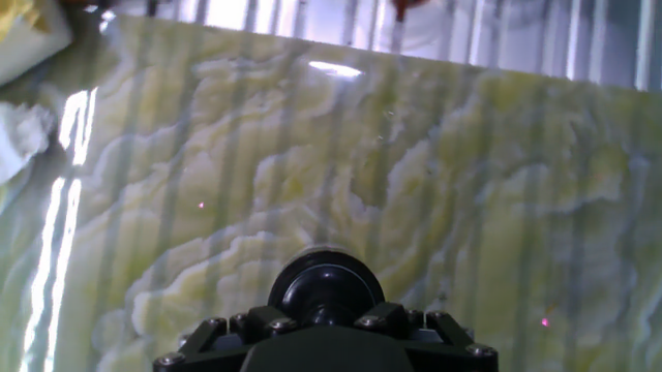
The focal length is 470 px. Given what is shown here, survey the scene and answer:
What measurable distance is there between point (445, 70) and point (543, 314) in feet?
0.68

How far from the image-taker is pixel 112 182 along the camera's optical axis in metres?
0.36

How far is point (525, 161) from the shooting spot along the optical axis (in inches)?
14.68

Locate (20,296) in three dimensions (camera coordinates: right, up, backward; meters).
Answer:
(-0.238, -0.086, -0.354)

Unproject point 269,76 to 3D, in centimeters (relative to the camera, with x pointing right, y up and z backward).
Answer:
(-5.2, 8.4, -37.3)

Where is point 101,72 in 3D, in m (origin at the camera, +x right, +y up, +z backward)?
(-0.183, 0.086, -0.370)

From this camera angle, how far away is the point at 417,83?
37.6 centimetres

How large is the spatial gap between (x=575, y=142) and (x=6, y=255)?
0.45 metres

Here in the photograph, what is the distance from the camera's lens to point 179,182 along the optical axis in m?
0.36

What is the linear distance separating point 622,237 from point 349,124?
0.763 feet

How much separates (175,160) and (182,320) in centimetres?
12.3

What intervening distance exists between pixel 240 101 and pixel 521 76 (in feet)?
0.74

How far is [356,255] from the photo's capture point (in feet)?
1.19

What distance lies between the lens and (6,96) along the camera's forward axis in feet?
1.20

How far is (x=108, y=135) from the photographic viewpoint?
366mm

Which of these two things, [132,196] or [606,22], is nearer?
[132,196]

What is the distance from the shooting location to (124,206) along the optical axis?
36.2 cm

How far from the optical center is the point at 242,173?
0.37m

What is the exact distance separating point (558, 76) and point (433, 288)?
198mm

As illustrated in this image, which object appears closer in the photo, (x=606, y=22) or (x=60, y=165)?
(x=60, y=165)
